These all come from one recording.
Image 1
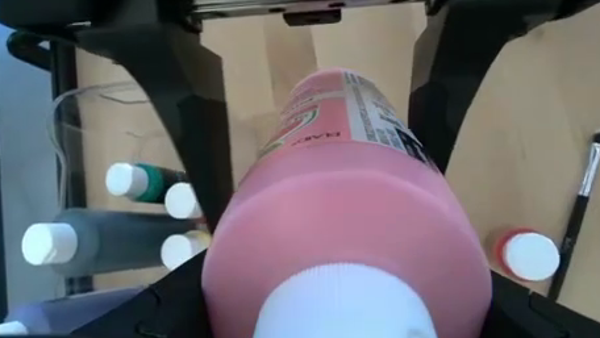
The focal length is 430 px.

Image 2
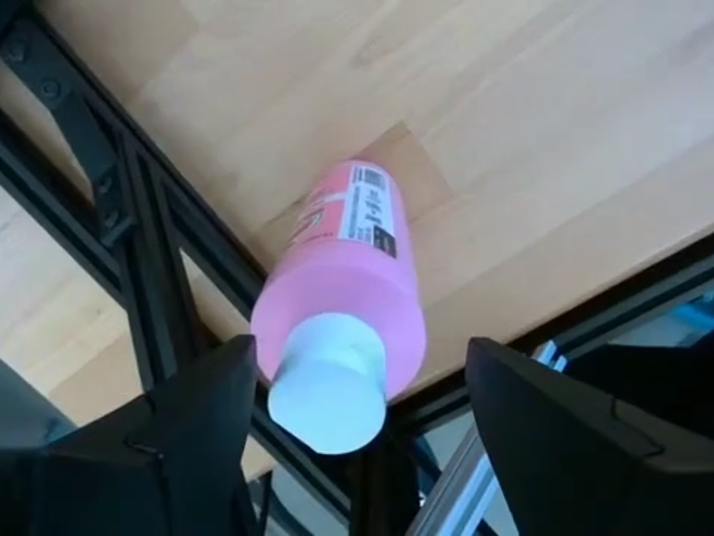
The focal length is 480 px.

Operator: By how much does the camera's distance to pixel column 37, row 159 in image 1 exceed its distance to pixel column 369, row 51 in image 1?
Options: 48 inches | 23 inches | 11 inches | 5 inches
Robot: 48 inches
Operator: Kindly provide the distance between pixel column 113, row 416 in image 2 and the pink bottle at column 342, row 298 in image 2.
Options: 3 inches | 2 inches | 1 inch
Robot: 3 inches
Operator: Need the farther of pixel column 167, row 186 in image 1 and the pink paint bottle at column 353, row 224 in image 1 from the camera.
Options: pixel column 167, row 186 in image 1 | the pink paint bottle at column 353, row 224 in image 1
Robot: pixel column 167, row 186 in image 1
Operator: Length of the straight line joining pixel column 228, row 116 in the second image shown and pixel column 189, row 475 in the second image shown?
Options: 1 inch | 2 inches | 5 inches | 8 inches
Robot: 8 inches
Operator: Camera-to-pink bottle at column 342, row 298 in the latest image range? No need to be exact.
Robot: 5 inches
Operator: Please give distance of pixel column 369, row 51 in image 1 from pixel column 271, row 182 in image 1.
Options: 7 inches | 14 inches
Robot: 14 inches
